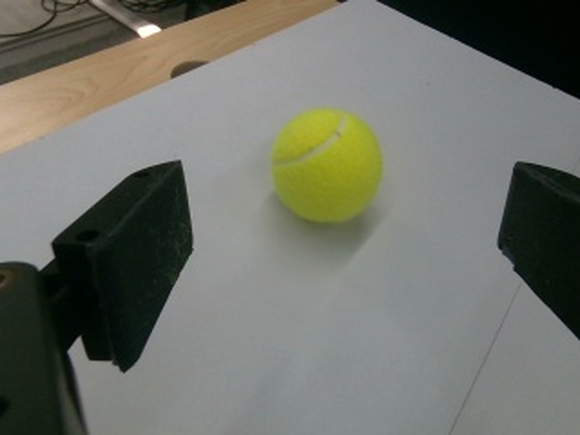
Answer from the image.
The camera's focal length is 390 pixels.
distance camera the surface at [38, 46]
1493 mm
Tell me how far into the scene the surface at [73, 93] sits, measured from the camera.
337 mm
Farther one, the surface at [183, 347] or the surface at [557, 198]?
the surface at [183, 347]
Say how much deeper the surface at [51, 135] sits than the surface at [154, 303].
188 mm
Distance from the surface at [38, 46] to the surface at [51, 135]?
1543 mm
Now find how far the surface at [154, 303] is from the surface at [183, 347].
114 mm
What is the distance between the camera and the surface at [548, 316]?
222 mm
